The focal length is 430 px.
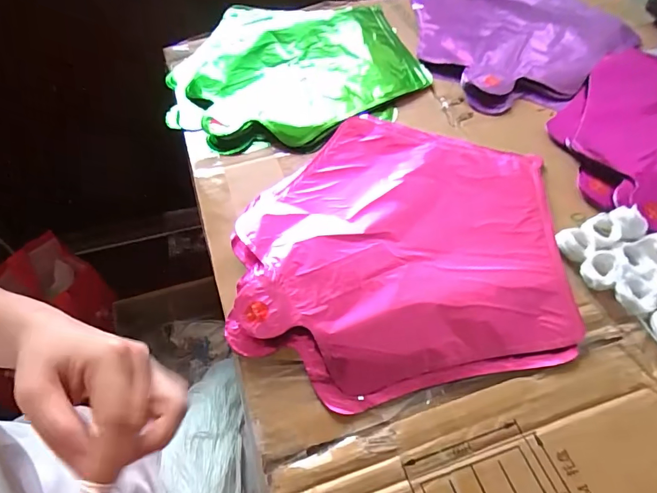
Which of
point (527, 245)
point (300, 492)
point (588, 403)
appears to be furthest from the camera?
point (527, 245)

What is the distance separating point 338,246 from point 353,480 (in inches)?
6.03

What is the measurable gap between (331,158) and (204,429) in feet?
0.95

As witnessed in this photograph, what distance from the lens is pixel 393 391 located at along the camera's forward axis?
0.27 metres

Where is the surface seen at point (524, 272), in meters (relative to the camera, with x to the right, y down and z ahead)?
(0.138, 0.019, 0.315)

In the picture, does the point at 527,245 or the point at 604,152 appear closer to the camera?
the point at 527,245

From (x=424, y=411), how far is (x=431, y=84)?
32.9 cm

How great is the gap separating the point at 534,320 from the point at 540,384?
41 millimetres

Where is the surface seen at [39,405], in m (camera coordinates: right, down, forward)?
(-0.151, 0.083, 0.213)

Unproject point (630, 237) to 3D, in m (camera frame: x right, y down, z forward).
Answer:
(0.220, -0.006, 0.331)

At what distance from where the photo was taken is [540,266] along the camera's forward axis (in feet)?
1.05

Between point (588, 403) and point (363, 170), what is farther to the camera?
point (363, 170)

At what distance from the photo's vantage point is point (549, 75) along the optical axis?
0.46 metres

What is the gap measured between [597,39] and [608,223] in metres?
0.29

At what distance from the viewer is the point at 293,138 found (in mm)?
403

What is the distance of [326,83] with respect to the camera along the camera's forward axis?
1.479ft

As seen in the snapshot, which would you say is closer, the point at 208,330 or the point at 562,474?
the point at 562,474

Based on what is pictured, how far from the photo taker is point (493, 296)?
0.30 metres

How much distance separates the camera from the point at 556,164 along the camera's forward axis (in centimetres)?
39.3

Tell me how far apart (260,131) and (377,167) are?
119 mm

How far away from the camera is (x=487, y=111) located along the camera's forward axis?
43.4 centimetres

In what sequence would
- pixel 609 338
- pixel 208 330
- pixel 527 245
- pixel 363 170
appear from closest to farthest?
pixel 609 338 < pixel 527 245 < pixel 363 170 < pixel 208 330

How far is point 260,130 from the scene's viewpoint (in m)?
0.41
